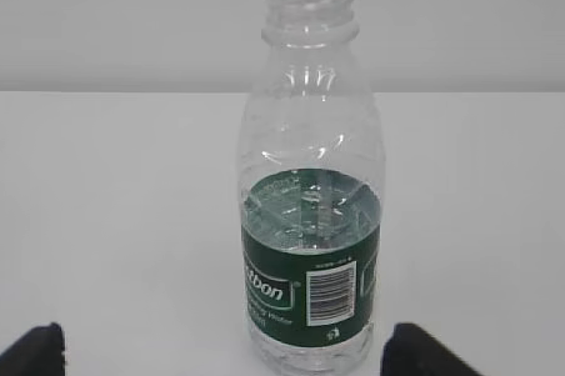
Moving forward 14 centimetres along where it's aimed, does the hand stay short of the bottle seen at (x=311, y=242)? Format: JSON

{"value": false}

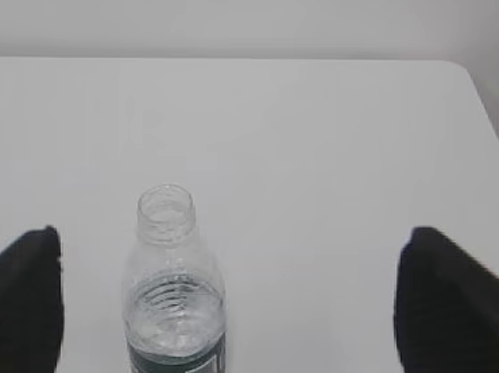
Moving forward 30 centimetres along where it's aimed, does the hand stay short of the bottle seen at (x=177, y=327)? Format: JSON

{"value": false}

